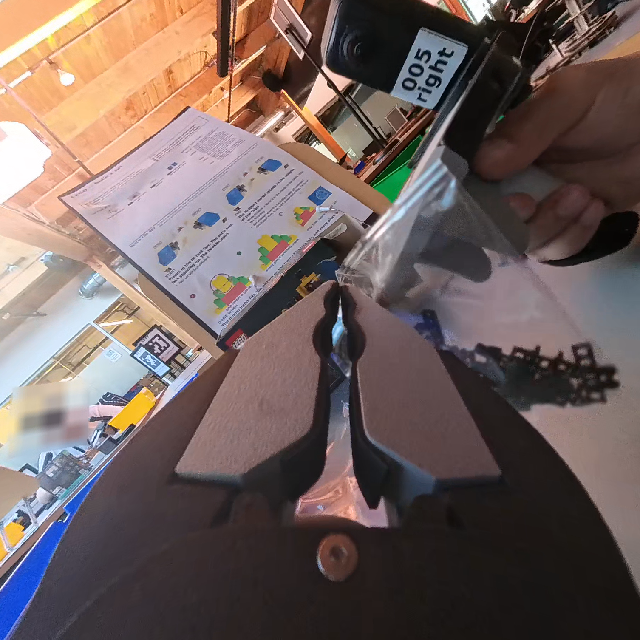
Input: Give me the range from the camera to the instruction sheet seen at (216, 214). [cm] Roughly is fine.
Output: About 52cm
Input: i need the depth for the surface at (447, 209)
[cm] Roughly is fine.
Output: About 13cm
Input: the camera and the surface at (108, 446) less than 300cm apart? Return a boolean.
Output: True
Input: Tell me the distance from the viewpoint to the surface at (173, 209). [cm] Roughly is fine.
Output: About 53cm
Input: I need to know: is the surface at (284, 615) nearer the camera than the surface at (113, 69) is? Return a boolean.
Output: True
Input: How far is the surface at (201, 361) to the surface at (447, 209), in cm? Roughly is fine.
Output: About 195cm
Input: In terms of distance from the camera, by what margin does the surface at (201, 361) exceed the surface at (403, 175), in cm? Roughly is fine.
Output: About 140cm
